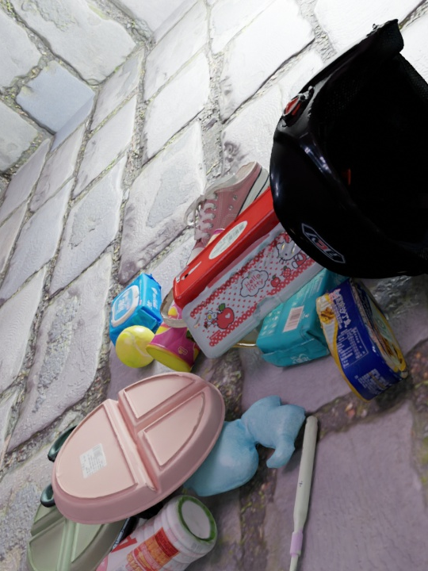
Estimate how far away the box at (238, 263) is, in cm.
90.2
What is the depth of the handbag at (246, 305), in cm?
98.7
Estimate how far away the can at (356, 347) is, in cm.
75.2
